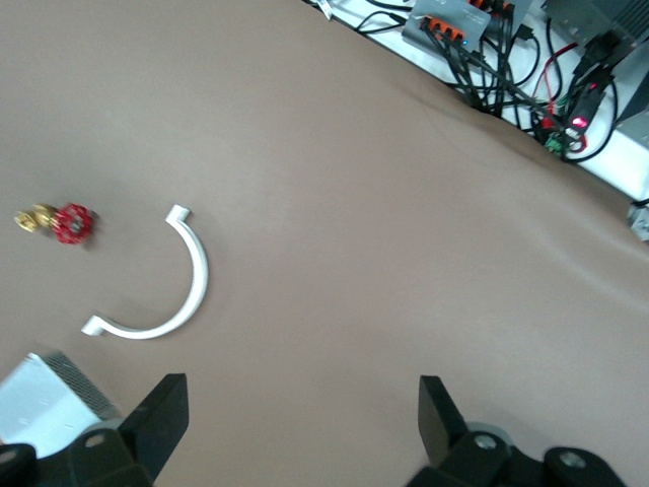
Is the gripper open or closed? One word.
Open
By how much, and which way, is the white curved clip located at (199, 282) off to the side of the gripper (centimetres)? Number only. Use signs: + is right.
-15
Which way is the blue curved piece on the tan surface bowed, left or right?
The curved piece is white, not blue, and it bows to the right.
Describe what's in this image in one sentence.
A wrist or gripper camera view of a plain tan surface holding a small brass valve with a red handle and a white curved piece, with black gripper fingers at the bottom edge and a bundle of wires and electronics at the top right.
